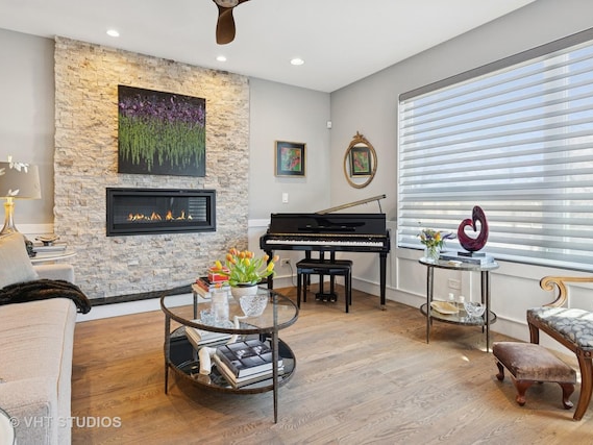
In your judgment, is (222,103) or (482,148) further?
(222,103)

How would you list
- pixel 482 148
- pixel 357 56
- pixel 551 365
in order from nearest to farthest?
pixel 551 365, pixel 482 148, pixel 357 56

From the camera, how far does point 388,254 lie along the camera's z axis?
4.21m

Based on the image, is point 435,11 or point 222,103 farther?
point 222,103

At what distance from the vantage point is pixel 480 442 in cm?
168

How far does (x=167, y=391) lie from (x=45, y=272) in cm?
133

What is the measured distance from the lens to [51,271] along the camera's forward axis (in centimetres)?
267

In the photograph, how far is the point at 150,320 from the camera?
3520mm

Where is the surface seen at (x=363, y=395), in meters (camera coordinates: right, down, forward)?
(0.40, 1.03, 2.11)

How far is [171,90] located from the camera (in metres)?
4.09

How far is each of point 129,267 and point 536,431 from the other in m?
3.75

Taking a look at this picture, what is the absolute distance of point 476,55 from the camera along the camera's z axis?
3.29 metres

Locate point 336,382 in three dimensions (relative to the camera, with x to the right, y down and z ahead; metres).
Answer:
(0.25, 1.02, 2.26)

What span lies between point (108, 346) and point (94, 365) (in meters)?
0.34

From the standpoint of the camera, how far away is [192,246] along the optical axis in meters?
4.28

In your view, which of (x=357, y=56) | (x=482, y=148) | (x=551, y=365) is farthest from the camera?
(x=357, y=56)

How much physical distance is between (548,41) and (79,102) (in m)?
4.24

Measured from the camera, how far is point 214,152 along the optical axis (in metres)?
4.37

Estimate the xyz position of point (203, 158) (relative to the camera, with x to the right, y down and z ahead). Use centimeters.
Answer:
(-110, -76, 428)

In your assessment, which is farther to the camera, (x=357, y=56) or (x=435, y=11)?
(x=357, y=56)

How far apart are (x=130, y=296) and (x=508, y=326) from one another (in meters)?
3.68

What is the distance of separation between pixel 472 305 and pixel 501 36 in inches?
92.0

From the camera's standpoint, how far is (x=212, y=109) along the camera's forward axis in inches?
171
